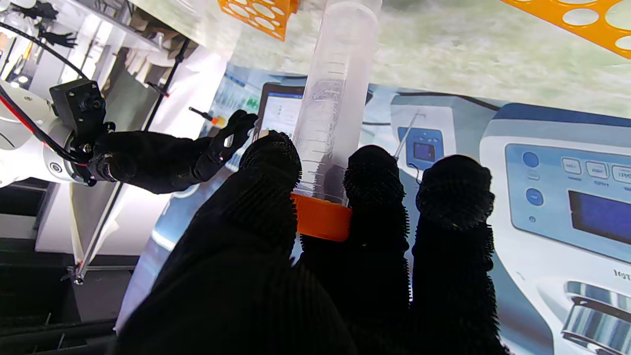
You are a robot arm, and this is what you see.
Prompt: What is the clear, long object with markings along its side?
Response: A plastic centrifuge tube

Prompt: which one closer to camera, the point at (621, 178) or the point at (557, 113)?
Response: point at (621, 178)

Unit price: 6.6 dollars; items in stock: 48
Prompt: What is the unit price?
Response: 6.6 dollars

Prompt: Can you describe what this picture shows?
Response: A black robotic hand is gripping a clear tube with an orange cap, with another robot hand, orange racks and images of lab equipment around it.

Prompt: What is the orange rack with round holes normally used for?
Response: It is used to hold tubes upright.

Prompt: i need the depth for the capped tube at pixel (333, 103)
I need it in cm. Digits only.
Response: 13

